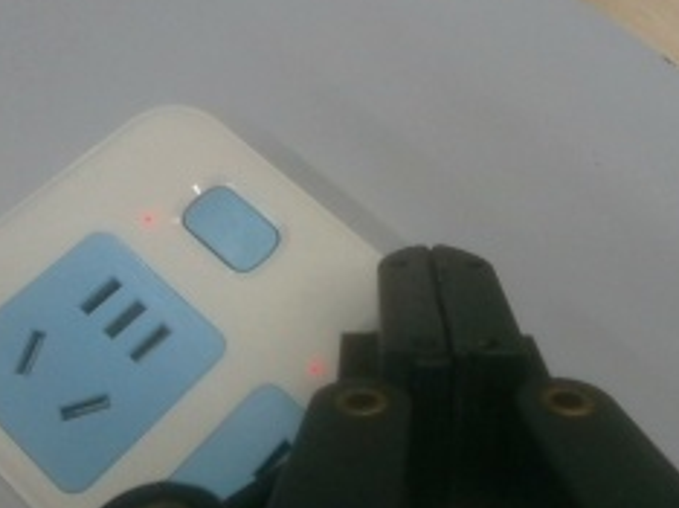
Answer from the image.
If a robot asked for the rightmost of the power strip at pixel (114, 338) and the blue button at pixel (221, 219) picked the power strip at pixel (114, 338), did it make a mistake? -> yes
If the picture were mirrored top-to-bottom, would the blue button at pixel (221, 219) then sit nearer the top edge than the power strip at pixel (114, 338)? -> no
If the picture were gradually cropped from its right side, which of the blue button at pixel (221, 219) or the power strip at pixel (114, 338) would survive longer? -> the power strip
Which would less easily pass through a narrow gap, the blue button at pixel (221, 219) or the power strip at pixel (114, 338)? -> the power strip
